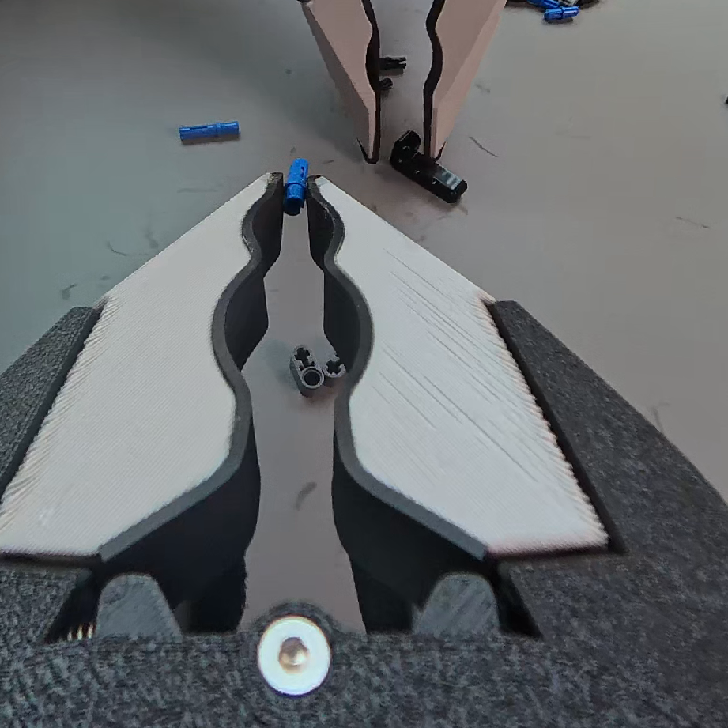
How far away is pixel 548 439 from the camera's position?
81 mm

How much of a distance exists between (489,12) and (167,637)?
0.689ft

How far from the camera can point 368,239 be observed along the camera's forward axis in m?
0.109

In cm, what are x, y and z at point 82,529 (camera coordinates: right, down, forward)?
(-2.9, 1.6, 6.7)

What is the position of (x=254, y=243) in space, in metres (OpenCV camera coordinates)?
(-0.020, -0.022, 0.109)

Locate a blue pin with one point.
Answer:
[294,184]

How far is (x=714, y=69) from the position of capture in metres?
0.298

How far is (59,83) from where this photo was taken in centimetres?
24.1

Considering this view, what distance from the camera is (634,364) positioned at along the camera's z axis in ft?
0.749

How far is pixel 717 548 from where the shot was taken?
2.85 inches

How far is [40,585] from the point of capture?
63 mm

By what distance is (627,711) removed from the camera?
5.7cm
